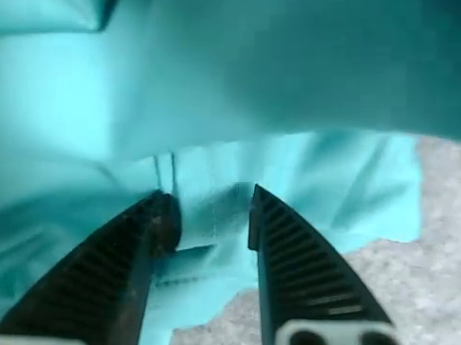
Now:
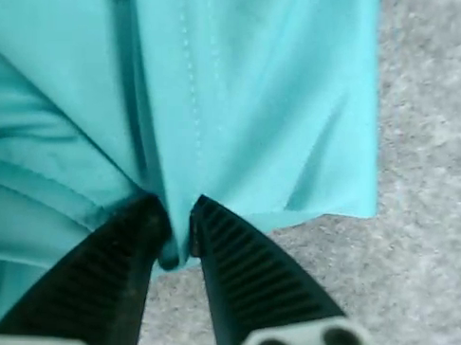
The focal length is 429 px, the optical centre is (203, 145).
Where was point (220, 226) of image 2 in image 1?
on the gripper
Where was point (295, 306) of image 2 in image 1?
on the gripper
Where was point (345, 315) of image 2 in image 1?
on the gripper
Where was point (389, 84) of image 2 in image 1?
[387, 265]
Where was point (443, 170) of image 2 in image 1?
[419, 326]
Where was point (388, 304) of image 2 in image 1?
out of view
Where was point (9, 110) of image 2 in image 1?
hidden
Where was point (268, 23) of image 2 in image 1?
hidden
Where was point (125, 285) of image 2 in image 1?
on the gripper
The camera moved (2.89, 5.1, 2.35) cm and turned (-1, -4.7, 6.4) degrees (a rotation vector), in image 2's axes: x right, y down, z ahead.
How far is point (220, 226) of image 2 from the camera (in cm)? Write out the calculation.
Same point in image 1: it moves with the camera, so can't triangulate
Depth by eye ≈ 11.7 cm
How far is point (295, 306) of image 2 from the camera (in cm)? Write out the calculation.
Same point in image 1: it moves with the camera, so can't triangulate
Depth by eye ≈ 8.7 cm
